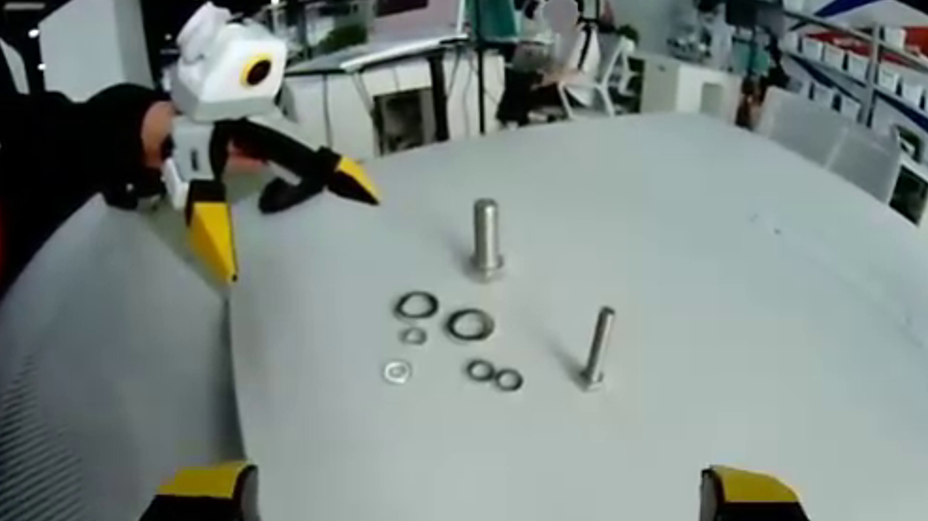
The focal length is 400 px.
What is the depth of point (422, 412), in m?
0.236
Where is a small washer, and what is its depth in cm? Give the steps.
Position in the image: (469, 326)
Edges: (447, 325), (494, 325)
Size in the image = 494 - 447 = 47 px
Actual size ≈ 3.5 cm
Depth = focal length * actual size / size in the image = 400 * 3.5 / 47 = 29.8 cm
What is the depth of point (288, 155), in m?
0.279
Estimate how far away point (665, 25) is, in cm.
280.0
